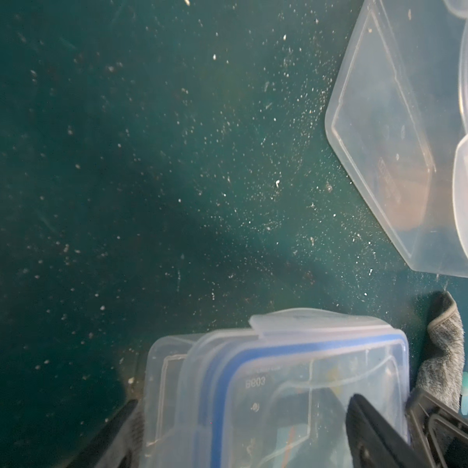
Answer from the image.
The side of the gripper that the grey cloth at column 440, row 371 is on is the right.
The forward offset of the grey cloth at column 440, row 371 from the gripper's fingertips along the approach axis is 160 mm.
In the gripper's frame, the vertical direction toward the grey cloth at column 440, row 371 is down.
